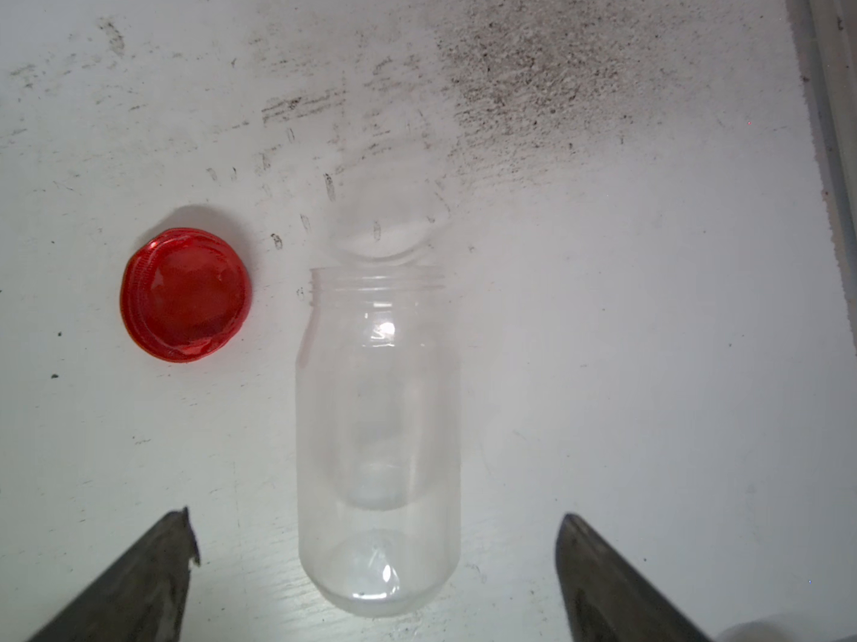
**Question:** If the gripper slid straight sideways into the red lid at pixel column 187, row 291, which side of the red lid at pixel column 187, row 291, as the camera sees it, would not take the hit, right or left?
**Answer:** left

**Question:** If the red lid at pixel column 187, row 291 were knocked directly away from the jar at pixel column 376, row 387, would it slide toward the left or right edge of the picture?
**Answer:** left

